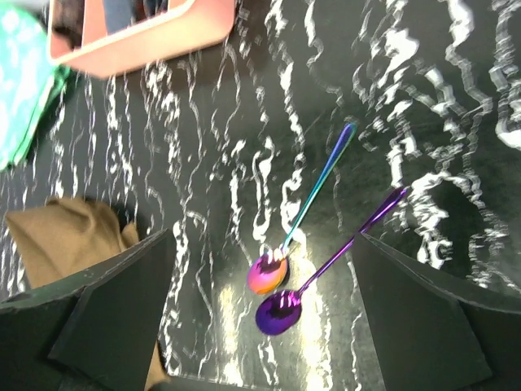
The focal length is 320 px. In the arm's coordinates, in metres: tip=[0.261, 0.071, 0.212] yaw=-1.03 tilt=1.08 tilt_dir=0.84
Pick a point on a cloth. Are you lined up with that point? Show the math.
Cloth: at (63, 236)
Where the gripper would land if it went straight down: (359, 240)
Error right in the image ≈ -0.400 m
Error up in the image ≈ 0.008 m
Image right, in the arm's axes = (cos(yaw), sin(yaw)) = (cos(-1.03), sin(-1.03)) = (0.515, -0.857)
Image up, in the arm's axes = (-sin(yaw), cos(yaw)) = (0.857, 0.515)
Move = error right * image right + error up * image up = -0.400 * (0.515, -0.857) + 0.008 * (0.857, 0.515) = (-0.199, 0.347) m
Target = tip + move = (0.261, 0.071) + (-0.199, 0.347) = (0.062, 0.418) m
Distance to move = sqrt((-0.199)^2 + 0.347^2) = 0.400 m
Lined up (within 0.02 m)? 0.400 >= 0.02, so no
